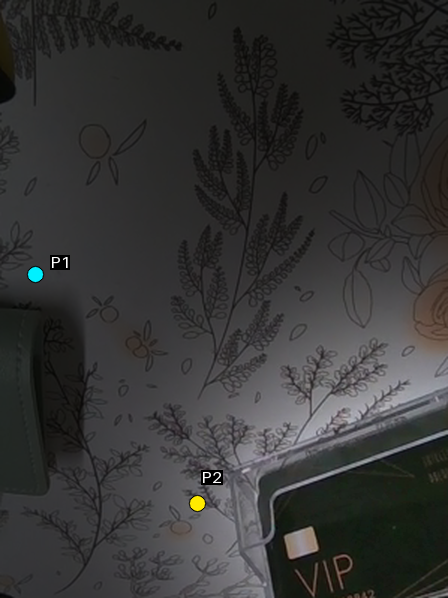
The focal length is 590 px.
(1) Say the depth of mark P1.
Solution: 17 centimetres
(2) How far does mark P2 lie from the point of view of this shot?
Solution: 23 centimetres
